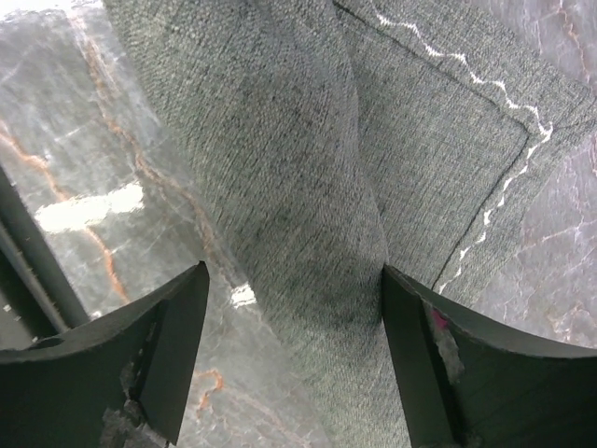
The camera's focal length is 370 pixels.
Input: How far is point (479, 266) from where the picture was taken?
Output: Looks like 191mm.
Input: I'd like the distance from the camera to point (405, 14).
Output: 134mm.
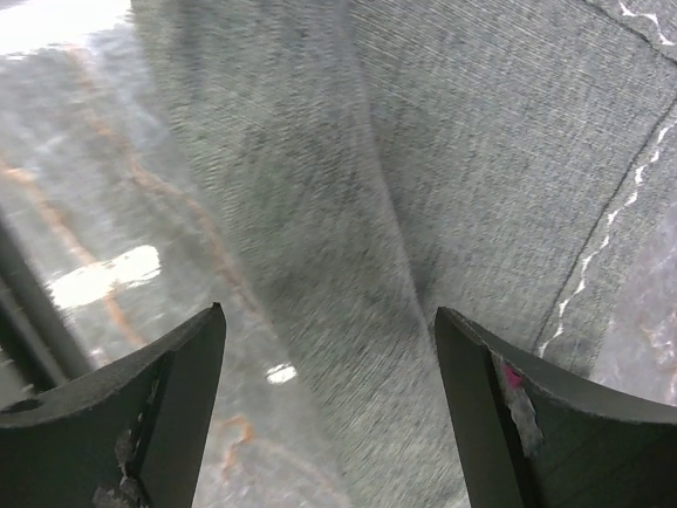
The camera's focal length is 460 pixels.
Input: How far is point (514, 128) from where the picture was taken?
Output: Looks like 178mm.
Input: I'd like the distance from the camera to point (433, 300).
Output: 194mm.
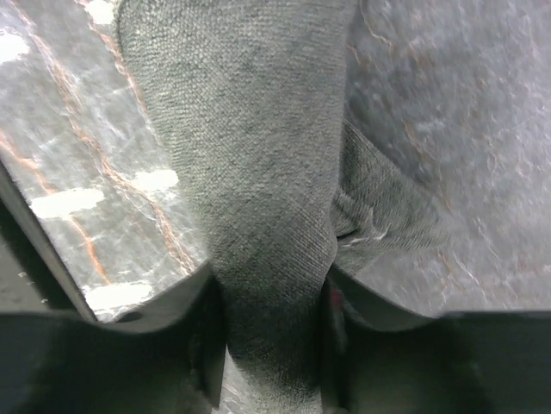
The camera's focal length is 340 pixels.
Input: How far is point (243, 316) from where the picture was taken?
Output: Looks like 109mm.
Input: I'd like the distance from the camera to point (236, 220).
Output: 99mm.
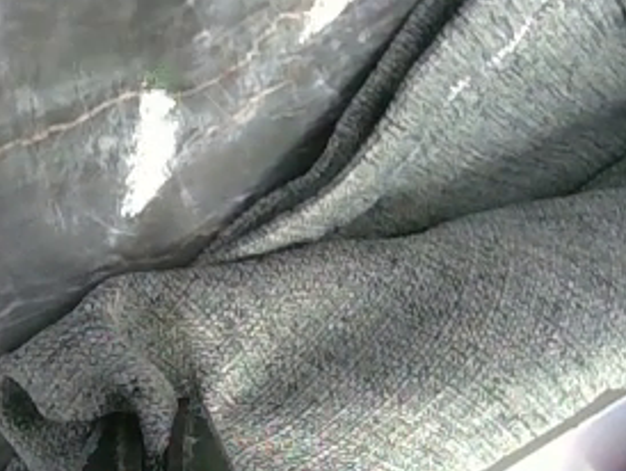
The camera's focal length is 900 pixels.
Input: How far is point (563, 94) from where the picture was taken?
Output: Looks like 172mm.
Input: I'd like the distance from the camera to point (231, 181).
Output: 135mm.
